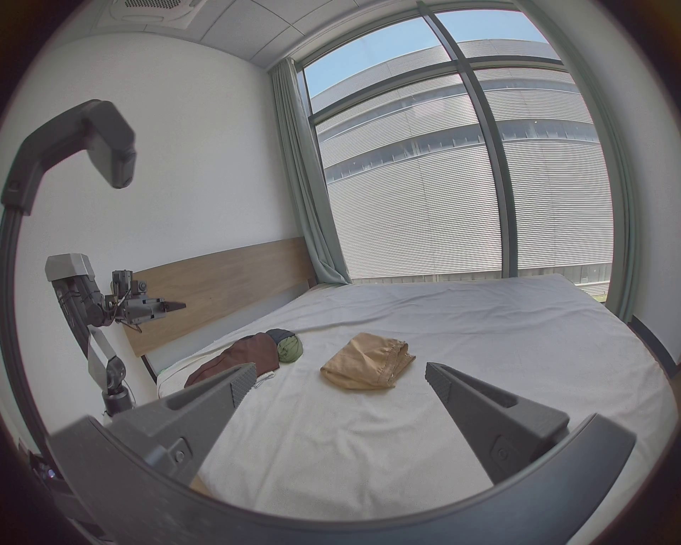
Q: Estimate the camera's range to the spot at pixel (219, 225). Answer in m. Tell me briefly.
A: Somewhere near 1.06 m.
Q: Tell me the depth offset from the spot at pixel (195, 345) to the spot at pixel (347, 282). Answer in m. Tell me briefly.
A: Around 0.78 m, I think.
Q: Work out how far the spot at pixel (277, 379) is from the camera's viewpoint. Answer in m. Answer in a sentence.
A: I'd say 0.58 m.
Q: At what distance from the camera does the spot at pixel (334, 229) appear? Answer in m. Answer in a sentence.
A: It's 1.53 m away.
Q: distance from camera to the spot at pixel (285, 190)? Answer in m. Tell me briefly.
A: Estimated at 1.61 m.
Q: How far is the spot at pixel (384, 279) from me, looking through this camera? Answer in m. Tell me briefly.
A: Depth: 1.54 m.
Q: How far apart, point to point, are the spot at pixel (285, 190) and the spot at pixel (334, 229)? Answer in m. Tell me briefly.
A: approx 0.63 m
